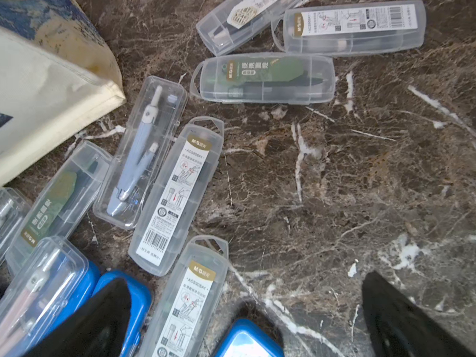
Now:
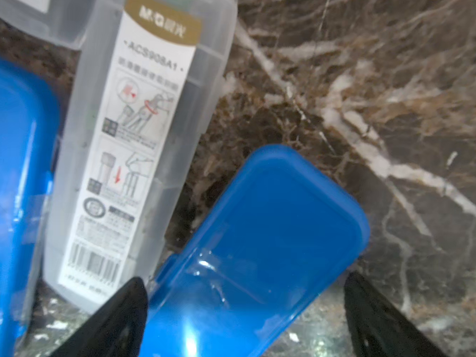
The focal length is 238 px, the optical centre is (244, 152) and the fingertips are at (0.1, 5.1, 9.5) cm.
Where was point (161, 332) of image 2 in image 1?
out of view
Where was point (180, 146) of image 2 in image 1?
[203, 321]
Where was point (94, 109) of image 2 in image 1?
[170, 303]
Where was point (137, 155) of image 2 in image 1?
[185, 325]
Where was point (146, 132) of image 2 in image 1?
[190, 315]
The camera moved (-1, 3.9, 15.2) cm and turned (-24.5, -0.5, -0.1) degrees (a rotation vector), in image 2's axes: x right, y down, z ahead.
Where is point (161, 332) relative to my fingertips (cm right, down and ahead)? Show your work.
In image 1: out of view, so can't triangulate
Depth by eye ≈ 9.6 cm
Right of the camera ≈ -3.3 cm
Down from the camera ≈ 6.8 cm
Offset = (right, down, depth) - fingertips = (-3.3, 6.8, 9.6) - (0.1, 5.1, 9.5) = (-3.4, 1.7, 0.1) cm
Between the fingers? maybe
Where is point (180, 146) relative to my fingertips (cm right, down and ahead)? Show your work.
In image 1: (203, 321)
Lens distortion: small, but non-square pixels can throw off triangulation
Depth by eye ≈ 8.1 cm
Right of the camera = (x - centre x) * depth / focal length = (180 - 244) * 8.1 / 238 = -2.2 cm
Down from the camera = (y - centre y) * depth / focal length = (146 - 152) * 8.1 / 238 = -0.2 cm
Offset = (right, down, depth) - fingertips = (-2.2, -0.2, 8.1) - (0.1, 5.1, 9.5) = (-2.3, -5.3, -1.4) cm
Between the fingers? no
